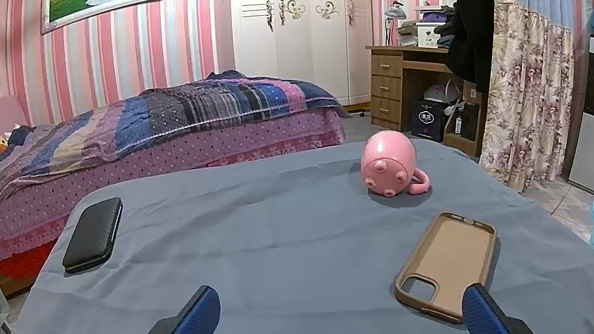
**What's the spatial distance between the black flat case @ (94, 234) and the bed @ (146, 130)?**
It's about 84.4 centimeters.

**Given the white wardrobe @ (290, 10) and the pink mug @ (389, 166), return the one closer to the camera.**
It's the pink mug.

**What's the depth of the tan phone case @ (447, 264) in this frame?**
27.7 centimeters, roughly.

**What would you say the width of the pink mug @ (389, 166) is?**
8.3 centimeters or so.

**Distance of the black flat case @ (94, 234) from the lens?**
I'd estimate 30.3 centimeters.

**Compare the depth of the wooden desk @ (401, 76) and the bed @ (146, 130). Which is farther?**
Farther: the wooden desk

